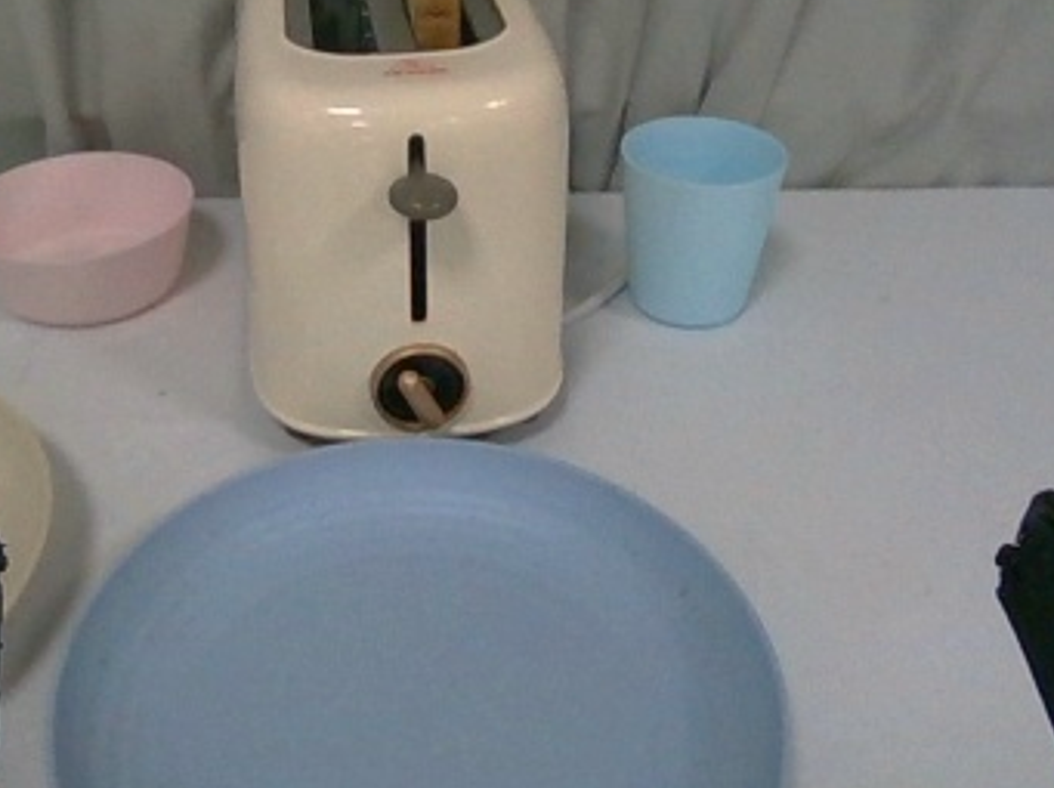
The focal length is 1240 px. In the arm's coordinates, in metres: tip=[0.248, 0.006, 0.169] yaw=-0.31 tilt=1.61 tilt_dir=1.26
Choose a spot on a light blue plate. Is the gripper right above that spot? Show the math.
Light blue plate: pixel (418, 712)
Going straight down, the gripper lands: below the image
Error right in the image ~ 0.005 m
Error up in the image ~ 0.207 m
Image right, in the arm's axes = (cos(yaw), sin(yaw)) = (cos(-0.31), sin(-0.31)) = (0.952, -0.305)
Image up, in the arm's axes = (-sin(yaw), cos(yaw)) = (0.305, 0.952)
Move = error right * image right + error up * image up = 0.005 * (0.952, -0.305) + 0.207 * (0.305, 0.952) = (0.068, 0.196) m
New position = tip + move = (0.248, 0.006) + (0.068, 0.196) = (0.316, 0.202) m
Length of the move = sqrt(0.068**2 + 0.196**2) = 0.207 m
Lined up (within 0.02 m)? 0.207 >= 0.02, so no
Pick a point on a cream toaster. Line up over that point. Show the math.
Cream toaster: pixel (403, 168)
Going straight down, the gripper lands: below the image
Error right in the image ~ 0.006 m
Error up in the image ~ 0.333 m
Image right, in the arm's axes = (cos(yaw), sin(yaw)) = (cos(-0.31), sin(-0.31)) = (0.952, -0.305)
Image up, in the arm's axes = (-sin(yaw), cos(yaw)) = (0.305, 0.952)
Move = error right * image right + error up * image up = 0.006 * (0.952, -0.305) + 0.333 * (0.305, 0.952) = (0.107, 0.315) m
New position = tip + move = (0.248, 0.006) + (0.107, 0.315) = (0.355, 0.321) m
Length of the move = sqrt(0.107**2 + 0.315**2) = 0.333 m
Lined up to begin with (within 0.02 m)? 0.333 >= 0.02, so no
